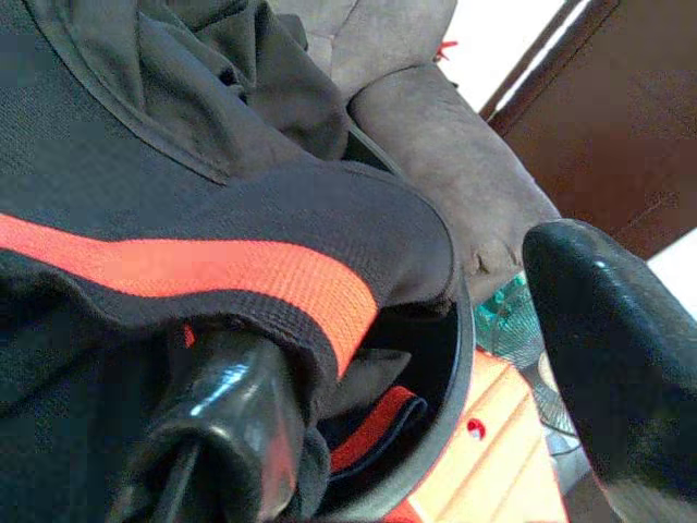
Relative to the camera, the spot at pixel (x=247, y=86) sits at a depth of 23.0 centimeters.
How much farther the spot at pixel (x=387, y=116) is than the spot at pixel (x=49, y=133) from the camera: 81.8 centimeters.
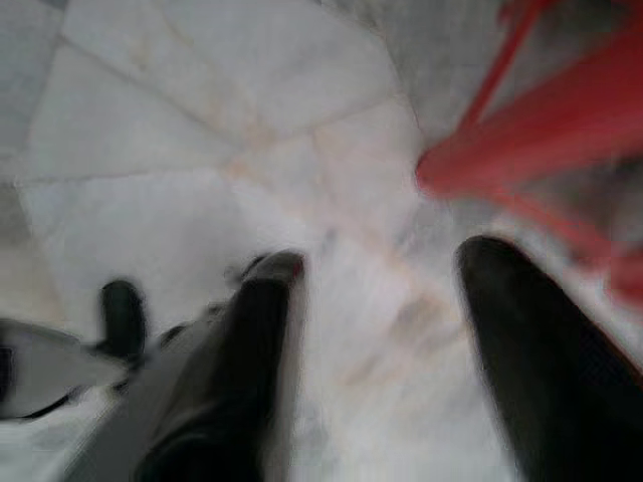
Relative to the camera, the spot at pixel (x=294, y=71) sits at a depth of 61.5 centimeters.
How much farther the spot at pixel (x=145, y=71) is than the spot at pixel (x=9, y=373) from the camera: 30.5 centimeters.
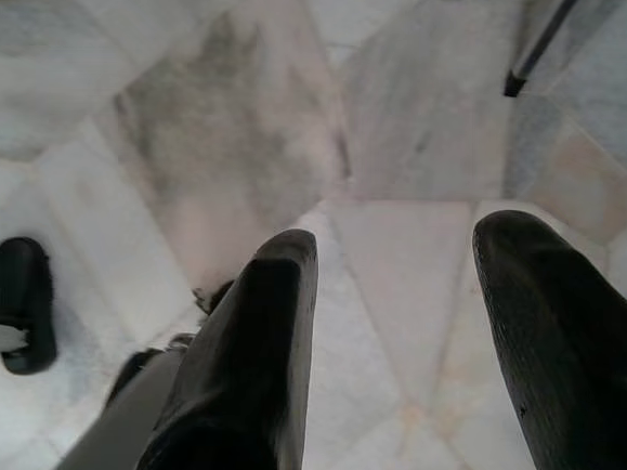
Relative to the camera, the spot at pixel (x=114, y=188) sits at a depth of 63.1 centimeters.
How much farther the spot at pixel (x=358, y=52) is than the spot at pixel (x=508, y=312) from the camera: 56.2 centimeters.
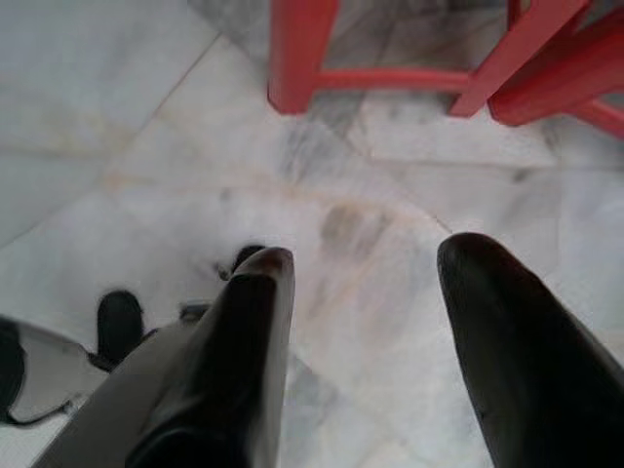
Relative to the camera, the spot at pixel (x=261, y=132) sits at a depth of 61.7 centimeters.
